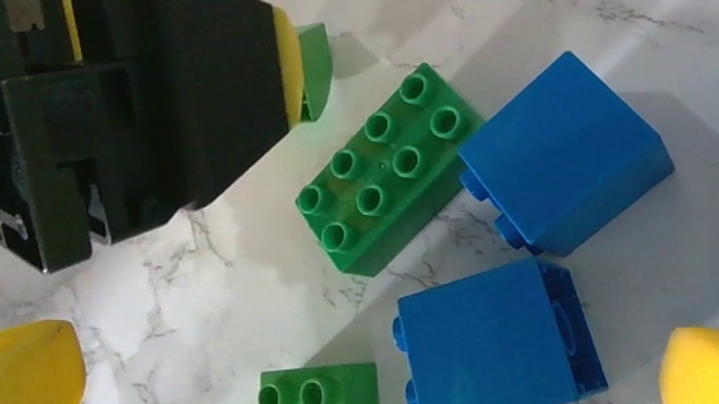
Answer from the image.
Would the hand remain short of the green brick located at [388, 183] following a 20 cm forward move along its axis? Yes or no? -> no
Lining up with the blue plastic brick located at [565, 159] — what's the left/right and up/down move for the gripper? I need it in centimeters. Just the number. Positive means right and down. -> [+4.5, -0.7]
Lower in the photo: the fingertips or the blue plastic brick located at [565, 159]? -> the fingertips
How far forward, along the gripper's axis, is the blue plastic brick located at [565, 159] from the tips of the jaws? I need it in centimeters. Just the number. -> 5.5
